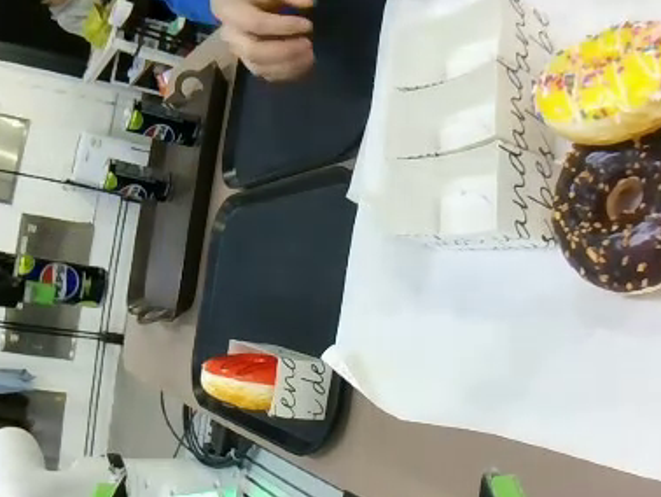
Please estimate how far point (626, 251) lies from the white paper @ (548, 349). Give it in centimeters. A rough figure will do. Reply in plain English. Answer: Point (626, 251) and the white paper @ (548, 349) sit about 8 cm from each other.
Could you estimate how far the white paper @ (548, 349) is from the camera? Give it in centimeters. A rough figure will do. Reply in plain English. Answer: The distance between the lens and the white paper @ (548, 349) is 35 cm.
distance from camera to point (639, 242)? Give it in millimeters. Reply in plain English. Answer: From the lens, point (639, 242) is about 291 mm away.
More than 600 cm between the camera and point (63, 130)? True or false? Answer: false
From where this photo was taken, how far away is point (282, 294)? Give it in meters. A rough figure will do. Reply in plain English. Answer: Seen from the camera, point (282, 294) lies at a depth of 0.62 m.
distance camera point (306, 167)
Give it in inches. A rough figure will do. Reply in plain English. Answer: In camera coordinates, point (306, 167) has a depth of 25 in.
